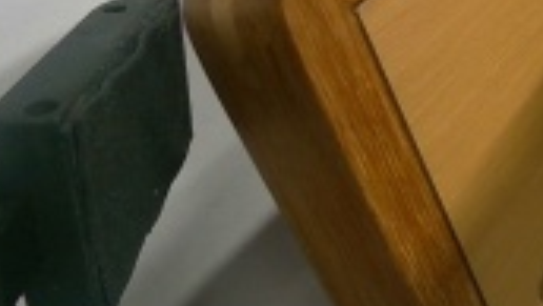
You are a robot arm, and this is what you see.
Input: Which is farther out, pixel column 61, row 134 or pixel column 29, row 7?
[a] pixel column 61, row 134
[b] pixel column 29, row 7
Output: b
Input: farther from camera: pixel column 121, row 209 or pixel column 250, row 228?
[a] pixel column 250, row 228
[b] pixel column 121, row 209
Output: a
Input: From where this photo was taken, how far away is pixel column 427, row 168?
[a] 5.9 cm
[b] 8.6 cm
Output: b
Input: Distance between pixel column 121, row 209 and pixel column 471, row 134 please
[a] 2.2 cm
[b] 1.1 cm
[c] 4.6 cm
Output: c
